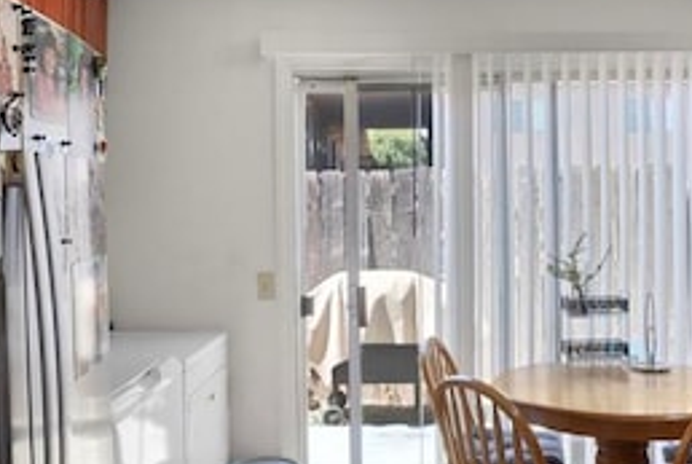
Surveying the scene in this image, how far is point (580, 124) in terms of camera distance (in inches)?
136

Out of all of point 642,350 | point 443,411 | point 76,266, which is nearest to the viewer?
point 76,266

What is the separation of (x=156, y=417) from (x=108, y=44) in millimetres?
1848

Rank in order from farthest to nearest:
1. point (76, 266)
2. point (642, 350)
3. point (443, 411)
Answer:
point (642, 350) → point (443, 411) → point (76, 266)

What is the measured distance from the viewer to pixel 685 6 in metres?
3.47

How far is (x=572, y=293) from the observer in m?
3.46

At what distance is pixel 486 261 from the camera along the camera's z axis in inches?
138

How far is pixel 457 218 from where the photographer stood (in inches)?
137

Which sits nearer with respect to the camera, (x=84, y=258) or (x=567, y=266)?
(x=84, y=258)

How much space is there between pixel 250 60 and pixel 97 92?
1632mm

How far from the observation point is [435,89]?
138 inches

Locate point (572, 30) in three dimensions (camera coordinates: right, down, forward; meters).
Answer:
(0.99, -0.87, 3.48)

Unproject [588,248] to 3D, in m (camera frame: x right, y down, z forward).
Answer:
(1.04, 0.06, 3.47)

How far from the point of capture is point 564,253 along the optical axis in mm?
3471

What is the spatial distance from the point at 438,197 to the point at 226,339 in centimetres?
109

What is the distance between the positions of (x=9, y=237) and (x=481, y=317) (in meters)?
2.41

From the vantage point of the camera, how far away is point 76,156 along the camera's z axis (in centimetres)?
176

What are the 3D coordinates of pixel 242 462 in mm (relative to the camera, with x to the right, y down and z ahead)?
(-424, 958, 3514)

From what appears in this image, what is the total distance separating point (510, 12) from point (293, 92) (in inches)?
39.6

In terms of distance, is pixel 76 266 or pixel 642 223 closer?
pixel 76 266

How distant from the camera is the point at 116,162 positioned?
3.60 m

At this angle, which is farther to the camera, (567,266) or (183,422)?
(567,266)

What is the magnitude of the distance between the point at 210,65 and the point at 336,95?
558 millimetres
